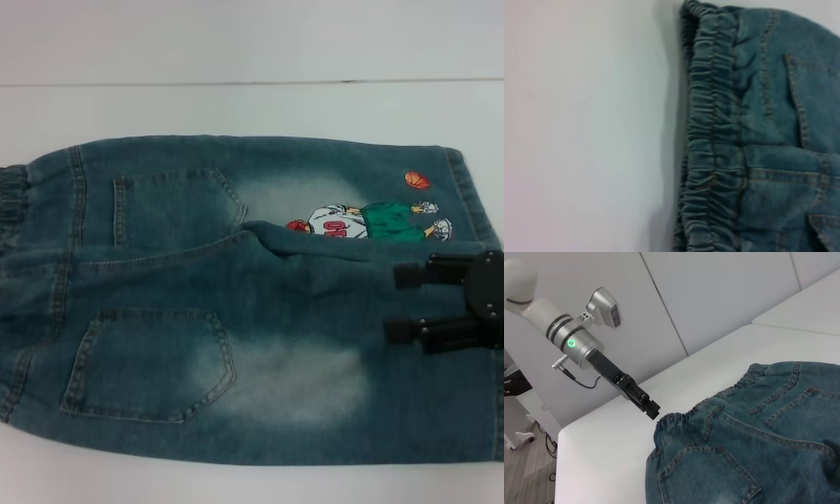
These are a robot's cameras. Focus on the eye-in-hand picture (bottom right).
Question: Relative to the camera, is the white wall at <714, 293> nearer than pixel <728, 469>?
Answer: Nope.

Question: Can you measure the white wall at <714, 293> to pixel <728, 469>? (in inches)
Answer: 22.7 in.

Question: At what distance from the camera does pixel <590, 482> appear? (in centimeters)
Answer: 54.0 cm.

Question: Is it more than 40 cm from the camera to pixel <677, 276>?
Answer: Yep.

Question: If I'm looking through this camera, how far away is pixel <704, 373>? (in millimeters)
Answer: 737 mm.

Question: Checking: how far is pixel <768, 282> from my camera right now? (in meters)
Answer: 0.903 m.

